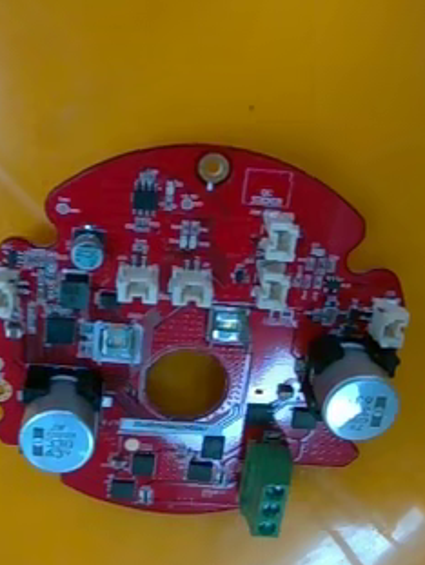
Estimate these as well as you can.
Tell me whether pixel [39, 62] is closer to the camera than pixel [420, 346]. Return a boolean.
true
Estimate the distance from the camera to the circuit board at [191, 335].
15.5 centimetres
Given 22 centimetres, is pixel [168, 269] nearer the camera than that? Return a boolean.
true
